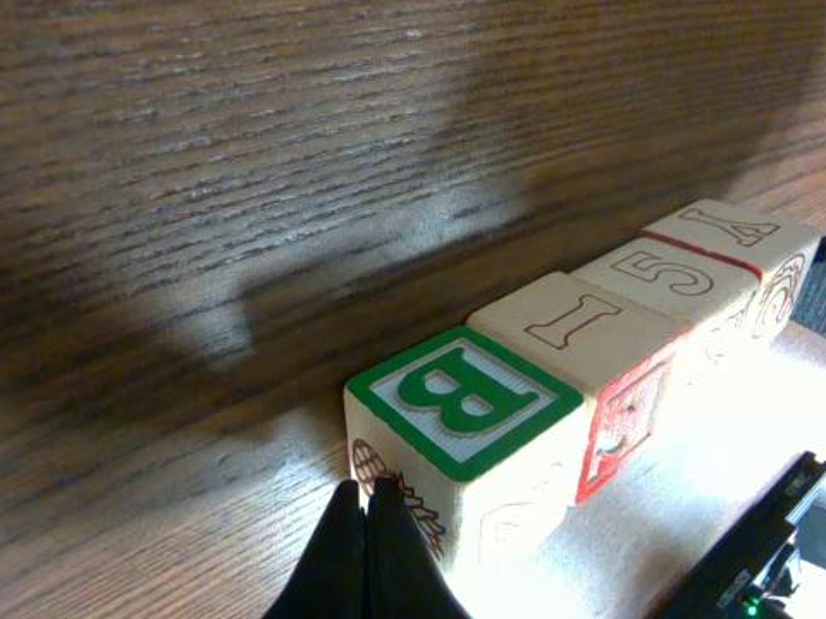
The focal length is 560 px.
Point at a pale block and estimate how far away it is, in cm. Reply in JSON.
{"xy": [467, 429], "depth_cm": 8.7}
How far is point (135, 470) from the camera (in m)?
0.080
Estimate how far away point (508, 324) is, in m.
0.108
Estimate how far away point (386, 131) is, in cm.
8.3
